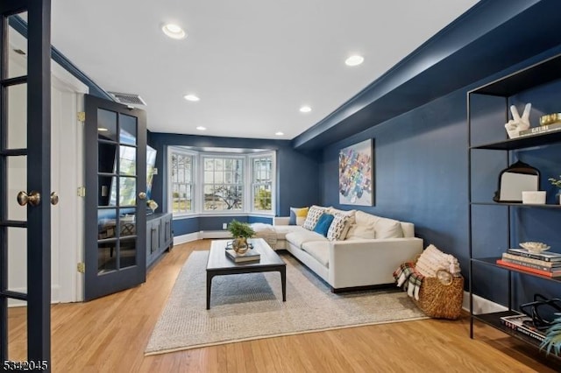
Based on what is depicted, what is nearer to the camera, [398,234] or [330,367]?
[330,367]

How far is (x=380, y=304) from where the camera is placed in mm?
2629

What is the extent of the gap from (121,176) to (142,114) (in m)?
0.81

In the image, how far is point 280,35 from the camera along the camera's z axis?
2043mm

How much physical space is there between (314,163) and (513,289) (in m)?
4.50

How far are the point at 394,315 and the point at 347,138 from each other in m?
3.24

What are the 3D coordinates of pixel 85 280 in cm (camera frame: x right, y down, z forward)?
(-197, 95, 269)

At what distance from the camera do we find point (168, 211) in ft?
17.8

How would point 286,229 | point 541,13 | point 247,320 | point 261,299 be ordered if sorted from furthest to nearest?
point 286,229 > point 261,299 > point 247,320 > point 541,13

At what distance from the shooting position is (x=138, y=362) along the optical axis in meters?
1.75

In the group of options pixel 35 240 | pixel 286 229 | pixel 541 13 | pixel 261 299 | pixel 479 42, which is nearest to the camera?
pixel 35 240

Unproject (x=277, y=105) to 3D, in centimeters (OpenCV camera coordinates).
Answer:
(-4, -113, 369)

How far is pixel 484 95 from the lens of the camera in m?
2.38

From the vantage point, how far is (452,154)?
2.72 m

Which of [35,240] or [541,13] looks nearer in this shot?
[35,240]

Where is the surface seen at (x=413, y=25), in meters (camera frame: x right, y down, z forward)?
(0.95, -1.15, 1.91)

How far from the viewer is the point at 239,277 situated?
3424mm

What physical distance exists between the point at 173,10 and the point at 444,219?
10.1ft

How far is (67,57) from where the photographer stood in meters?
2.39

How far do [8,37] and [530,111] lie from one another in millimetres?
3298

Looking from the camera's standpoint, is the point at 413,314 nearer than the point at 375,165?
Yes

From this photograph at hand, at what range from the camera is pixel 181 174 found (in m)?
6.05

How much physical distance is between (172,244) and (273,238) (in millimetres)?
2142
